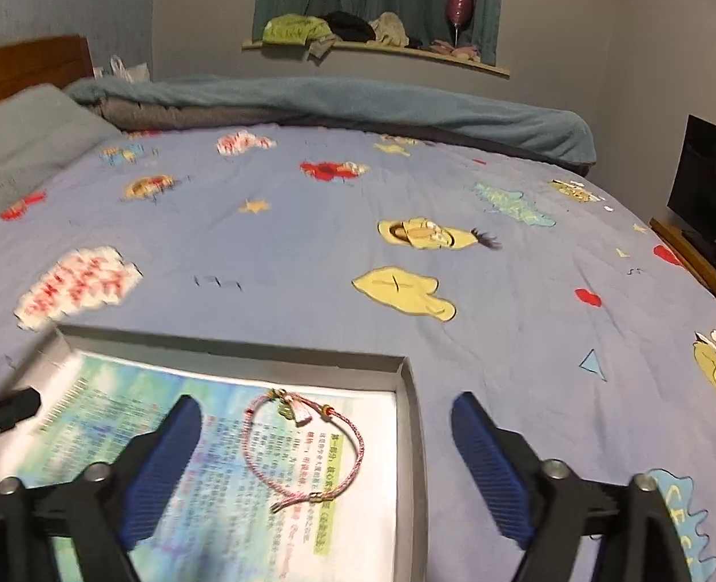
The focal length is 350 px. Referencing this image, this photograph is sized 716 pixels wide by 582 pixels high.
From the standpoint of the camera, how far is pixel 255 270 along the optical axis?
0.352 meters

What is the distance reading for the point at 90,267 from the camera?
0.332 metres

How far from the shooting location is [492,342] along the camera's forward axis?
0.288 m

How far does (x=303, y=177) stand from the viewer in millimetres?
598

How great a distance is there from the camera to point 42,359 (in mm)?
201

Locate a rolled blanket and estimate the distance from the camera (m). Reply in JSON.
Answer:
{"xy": [327, 104], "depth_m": 0.934}

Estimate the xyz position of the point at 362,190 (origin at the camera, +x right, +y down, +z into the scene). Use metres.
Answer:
(0.009, -0.163, 0.557)

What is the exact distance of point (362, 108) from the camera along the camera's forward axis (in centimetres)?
93.8

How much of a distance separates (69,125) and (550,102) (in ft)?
8.162

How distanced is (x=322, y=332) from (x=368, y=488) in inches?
5.43

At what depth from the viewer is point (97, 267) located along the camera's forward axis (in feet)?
1.092

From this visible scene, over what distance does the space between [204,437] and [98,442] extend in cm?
8.1

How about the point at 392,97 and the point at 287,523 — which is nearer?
the point at 287,523

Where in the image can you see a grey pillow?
[2,155]

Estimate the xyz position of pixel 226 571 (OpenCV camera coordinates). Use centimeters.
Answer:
(-6.3, 14.3, 12.7)

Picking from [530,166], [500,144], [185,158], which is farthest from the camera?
[500,144]

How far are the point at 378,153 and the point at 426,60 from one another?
151.4 centimetres

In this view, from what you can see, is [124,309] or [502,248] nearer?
[124,309]

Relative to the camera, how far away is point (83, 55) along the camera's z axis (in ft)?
3.286
